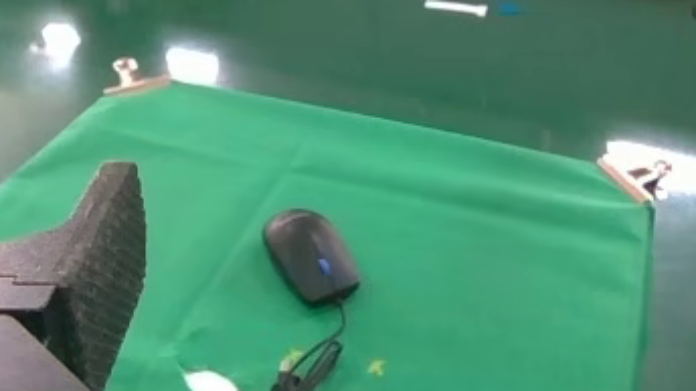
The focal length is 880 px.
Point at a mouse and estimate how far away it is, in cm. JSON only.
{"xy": [304, 240], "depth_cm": 72.4}
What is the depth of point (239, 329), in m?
0.672
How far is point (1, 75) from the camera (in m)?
2.678
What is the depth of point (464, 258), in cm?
75.2
